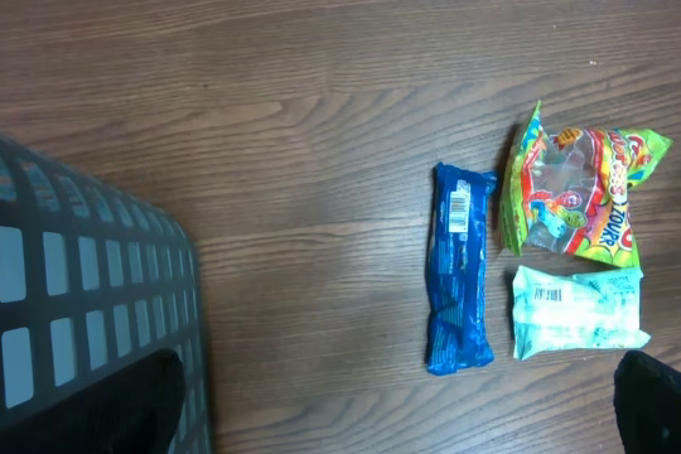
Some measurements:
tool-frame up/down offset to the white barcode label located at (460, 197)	down by 63 mm
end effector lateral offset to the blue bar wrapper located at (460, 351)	right by 58 mm
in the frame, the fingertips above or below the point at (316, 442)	above
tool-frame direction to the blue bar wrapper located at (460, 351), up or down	down
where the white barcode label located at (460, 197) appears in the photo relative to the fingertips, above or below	above
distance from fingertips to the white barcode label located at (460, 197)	281 mm
